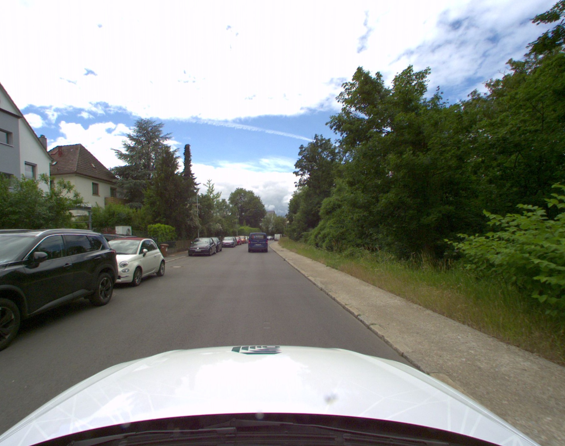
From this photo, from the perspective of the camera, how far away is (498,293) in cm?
508

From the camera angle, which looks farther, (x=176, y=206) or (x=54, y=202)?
(x=176, y=206)

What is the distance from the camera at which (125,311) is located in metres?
5.77

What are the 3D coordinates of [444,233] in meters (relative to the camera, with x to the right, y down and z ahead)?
(9.58, 0.68, 18.98)

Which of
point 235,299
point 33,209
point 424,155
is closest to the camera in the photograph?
point 235,299

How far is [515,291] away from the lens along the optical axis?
527 cm

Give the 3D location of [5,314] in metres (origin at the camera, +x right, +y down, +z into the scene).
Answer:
(-3.86, 1.25, 3.67)

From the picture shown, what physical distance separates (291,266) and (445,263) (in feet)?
30.0

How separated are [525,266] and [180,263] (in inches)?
612

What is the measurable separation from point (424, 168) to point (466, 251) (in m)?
9.16

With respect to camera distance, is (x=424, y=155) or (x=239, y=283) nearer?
(x=239, y=283)

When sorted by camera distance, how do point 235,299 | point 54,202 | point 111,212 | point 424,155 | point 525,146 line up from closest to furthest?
1. point 235,299
2. point 54,202
3. point 424,155
4. point 525,146
5. point 111,212

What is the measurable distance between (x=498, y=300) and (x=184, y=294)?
659 centimetres

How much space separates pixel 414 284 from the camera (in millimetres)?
7379

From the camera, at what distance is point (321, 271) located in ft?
40.7

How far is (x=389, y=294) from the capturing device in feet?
23.9

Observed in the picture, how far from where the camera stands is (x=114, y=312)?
5.68 m

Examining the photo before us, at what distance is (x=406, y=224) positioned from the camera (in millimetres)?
15041

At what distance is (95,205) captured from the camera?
3297 centimetres

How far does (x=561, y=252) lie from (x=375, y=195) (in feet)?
35.8

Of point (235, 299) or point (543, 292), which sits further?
point (235, 299)

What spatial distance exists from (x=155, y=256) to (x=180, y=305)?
4596 millimetres

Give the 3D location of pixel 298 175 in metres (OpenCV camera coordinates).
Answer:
(1.92, -6.35, 41.10)
